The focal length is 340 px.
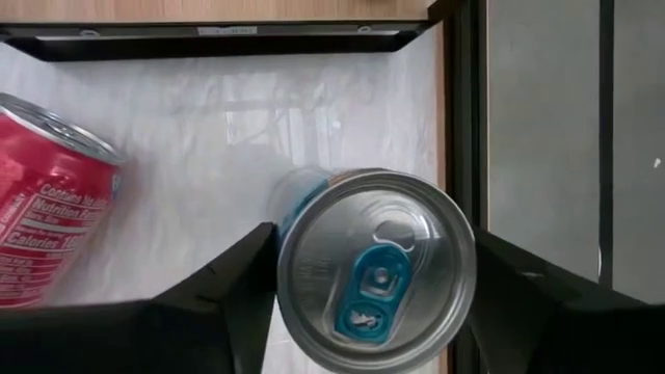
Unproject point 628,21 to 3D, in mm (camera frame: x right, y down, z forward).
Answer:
(276, -153, 310)

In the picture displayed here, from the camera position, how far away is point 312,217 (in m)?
0.084

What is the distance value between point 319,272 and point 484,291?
0.134 ft

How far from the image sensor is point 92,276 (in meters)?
0.192

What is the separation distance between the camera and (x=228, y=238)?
209 millimetres

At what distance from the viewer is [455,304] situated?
8.8 centimetres

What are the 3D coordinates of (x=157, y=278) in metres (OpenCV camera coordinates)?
(-0.104, 0.055, 0.201)

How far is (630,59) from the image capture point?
0.314m

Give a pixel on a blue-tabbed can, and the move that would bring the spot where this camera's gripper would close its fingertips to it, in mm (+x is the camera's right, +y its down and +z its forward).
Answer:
(375, 271), offset (1, 3, -24)

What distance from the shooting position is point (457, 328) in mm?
87

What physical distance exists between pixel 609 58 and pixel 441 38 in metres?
0.199

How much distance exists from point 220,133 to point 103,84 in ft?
0.223

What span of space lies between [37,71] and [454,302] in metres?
0.230

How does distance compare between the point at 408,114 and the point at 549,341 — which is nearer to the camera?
the point at 549,341

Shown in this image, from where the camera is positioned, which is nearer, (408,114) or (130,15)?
(130,15)

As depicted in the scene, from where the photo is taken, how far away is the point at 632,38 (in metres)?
0.313

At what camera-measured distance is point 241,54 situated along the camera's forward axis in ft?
0.661

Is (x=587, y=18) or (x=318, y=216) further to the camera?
(x=587, y=18)
